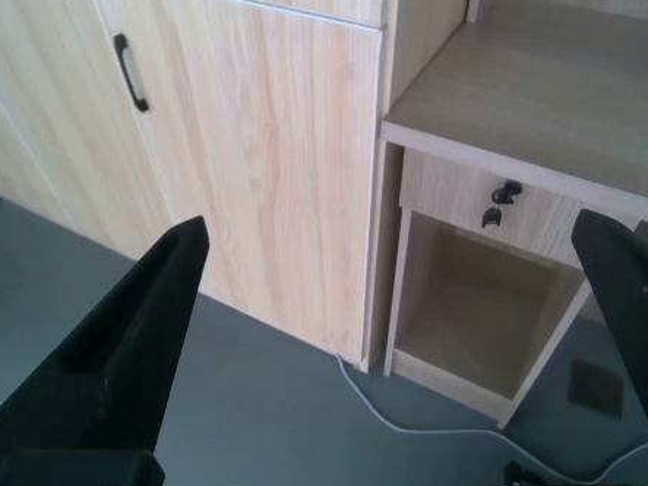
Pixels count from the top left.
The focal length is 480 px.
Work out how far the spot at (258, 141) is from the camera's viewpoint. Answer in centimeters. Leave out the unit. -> 67.0
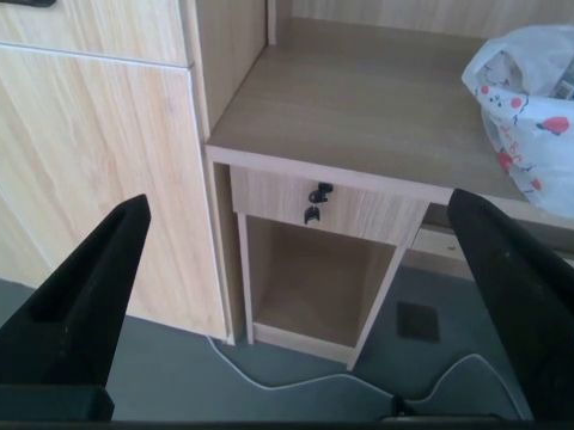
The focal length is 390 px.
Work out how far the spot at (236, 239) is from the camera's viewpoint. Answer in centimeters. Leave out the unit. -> 71.4
